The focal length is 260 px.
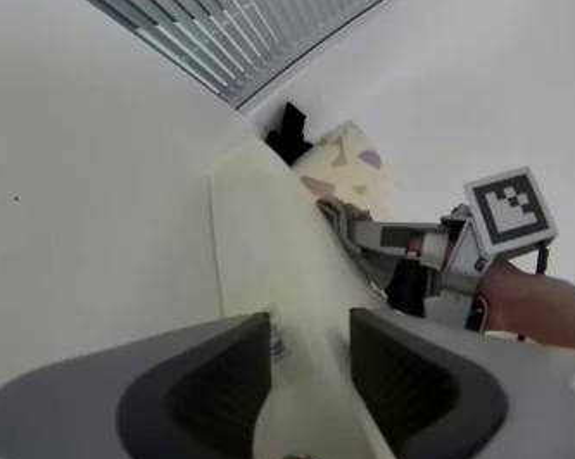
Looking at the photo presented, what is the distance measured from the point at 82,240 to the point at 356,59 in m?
0.650

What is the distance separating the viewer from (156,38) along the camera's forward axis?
0.316m

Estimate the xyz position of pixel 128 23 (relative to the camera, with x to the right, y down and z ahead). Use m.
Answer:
(-0.234, -0.286, 0.270)

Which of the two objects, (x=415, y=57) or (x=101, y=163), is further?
(x=415, y=57)

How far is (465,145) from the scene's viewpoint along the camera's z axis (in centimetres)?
57.8

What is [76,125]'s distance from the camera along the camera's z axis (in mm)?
121

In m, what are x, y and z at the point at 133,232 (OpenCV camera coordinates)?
(-0.082, 0.003, 0.129)

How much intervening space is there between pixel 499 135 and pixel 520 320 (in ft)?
2.003

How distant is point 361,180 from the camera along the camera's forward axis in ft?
1.778

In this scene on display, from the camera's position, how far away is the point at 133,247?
125 mm

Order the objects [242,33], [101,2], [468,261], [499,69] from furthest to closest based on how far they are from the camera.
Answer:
[499,69] → [242,33] → [101,2] → [468,261]

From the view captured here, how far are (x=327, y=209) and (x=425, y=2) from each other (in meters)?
0.617

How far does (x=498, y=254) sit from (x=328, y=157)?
42.0 centimetres

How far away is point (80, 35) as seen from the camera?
0.154m

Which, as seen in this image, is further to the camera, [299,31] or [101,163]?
[299,31]

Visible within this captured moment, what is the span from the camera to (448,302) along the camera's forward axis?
0.629 feet

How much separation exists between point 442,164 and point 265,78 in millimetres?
500

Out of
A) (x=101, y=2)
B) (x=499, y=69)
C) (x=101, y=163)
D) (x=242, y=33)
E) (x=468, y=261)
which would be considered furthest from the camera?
(x=499, y=69)

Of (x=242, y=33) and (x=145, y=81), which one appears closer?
(x=145, y=81)

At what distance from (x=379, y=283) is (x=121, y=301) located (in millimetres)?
231

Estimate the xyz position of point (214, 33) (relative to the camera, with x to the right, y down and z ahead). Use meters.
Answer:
(-0.128, -0.329, 0.360)

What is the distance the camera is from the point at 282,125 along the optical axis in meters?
0.577

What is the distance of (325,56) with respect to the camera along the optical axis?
478mm
